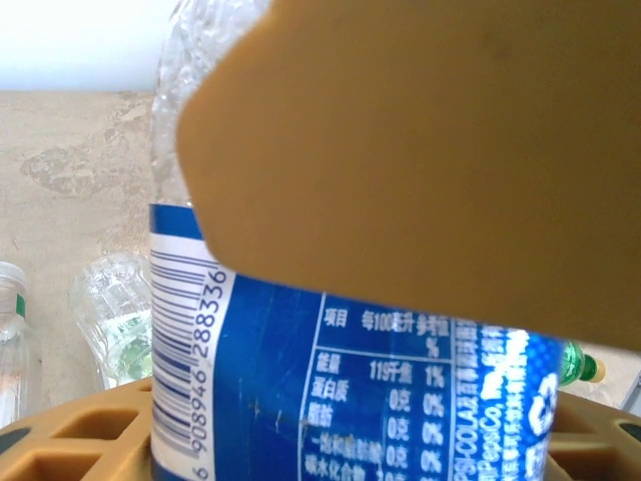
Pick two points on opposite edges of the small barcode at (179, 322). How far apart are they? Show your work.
True span: about 2.7 cm
Endpoints: (168, 445), (185, 256)
Span in pixels = sqrt((185 - 168)^2 + (445 - 256)^2) = 190 px
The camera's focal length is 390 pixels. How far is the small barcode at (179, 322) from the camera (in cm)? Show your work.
Depth = focal length * true span / span in pixels = 390 * 2.7 / 190 = 5.5 cm
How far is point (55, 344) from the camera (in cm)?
30.7
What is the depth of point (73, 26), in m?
0.481
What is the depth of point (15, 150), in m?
0.417
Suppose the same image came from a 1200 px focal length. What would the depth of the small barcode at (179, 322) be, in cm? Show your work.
Depth = focal length * true span / span in pixels = 1200 * 2.7 / 190 = 17.1 cm
